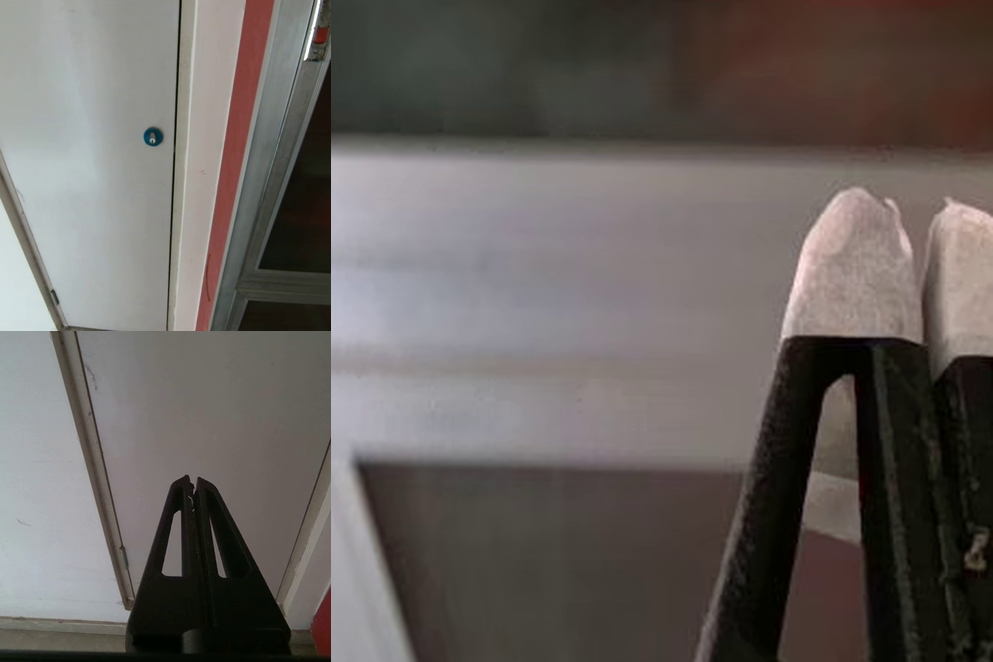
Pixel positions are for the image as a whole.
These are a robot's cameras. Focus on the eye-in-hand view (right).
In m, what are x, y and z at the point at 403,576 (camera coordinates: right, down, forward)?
(-0.085, 0.082, 0.486)

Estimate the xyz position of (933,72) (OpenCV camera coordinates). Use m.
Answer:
(0.068, -0.064, 0.344)

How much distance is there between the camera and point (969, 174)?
1.188 feet

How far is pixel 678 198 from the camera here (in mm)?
375

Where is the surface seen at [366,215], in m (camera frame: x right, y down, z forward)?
(-0.080, -0.032, 0.395)

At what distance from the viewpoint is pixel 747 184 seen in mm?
370

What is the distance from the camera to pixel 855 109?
1.160 ft

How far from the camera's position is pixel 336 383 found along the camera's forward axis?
43.4 cm

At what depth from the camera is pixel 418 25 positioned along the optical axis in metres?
0.36

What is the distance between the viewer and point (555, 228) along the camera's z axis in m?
0.39

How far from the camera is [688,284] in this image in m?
0.39

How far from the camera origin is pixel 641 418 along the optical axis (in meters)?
0.42
